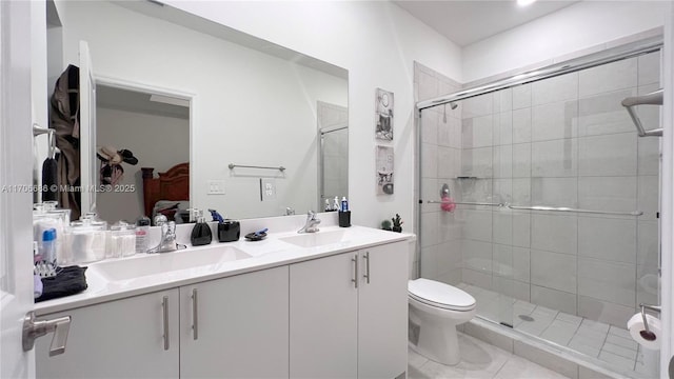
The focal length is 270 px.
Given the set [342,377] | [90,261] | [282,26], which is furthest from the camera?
[282,26]

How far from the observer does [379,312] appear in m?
1.44

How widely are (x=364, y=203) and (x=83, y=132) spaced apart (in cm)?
158

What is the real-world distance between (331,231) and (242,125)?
806 mm

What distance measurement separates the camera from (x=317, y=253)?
3.87 ft

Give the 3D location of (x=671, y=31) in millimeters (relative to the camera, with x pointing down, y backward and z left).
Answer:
(-298, -517, -628)

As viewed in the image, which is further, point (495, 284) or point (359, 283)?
point (495, 284)

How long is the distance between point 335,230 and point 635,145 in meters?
2.19

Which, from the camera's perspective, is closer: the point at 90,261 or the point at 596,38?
the point at 90,261

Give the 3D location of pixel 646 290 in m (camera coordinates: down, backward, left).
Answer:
(0.69, -1.88, -2.12)

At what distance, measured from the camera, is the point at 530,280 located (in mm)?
2391

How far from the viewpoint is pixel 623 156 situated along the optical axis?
1.98 meters

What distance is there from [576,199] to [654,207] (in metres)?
0.40

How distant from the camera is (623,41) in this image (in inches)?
78.9

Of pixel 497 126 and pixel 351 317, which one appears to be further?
pixel 497 126

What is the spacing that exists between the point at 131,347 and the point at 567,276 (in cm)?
290

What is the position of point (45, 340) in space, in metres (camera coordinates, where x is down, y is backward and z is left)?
(0.37, -0.68, 0.72)

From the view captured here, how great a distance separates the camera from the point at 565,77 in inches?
86.7

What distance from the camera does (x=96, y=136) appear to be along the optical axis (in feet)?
3.71

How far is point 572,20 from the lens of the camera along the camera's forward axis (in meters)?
2.24

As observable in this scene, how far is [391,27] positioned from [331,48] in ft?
2.26

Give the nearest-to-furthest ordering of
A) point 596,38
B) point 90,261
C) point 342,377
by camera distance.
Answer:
1. point 90,261
2. point 342,377
3. point 596,38

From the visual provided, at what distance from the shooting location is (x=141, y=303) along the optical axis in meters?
0.80
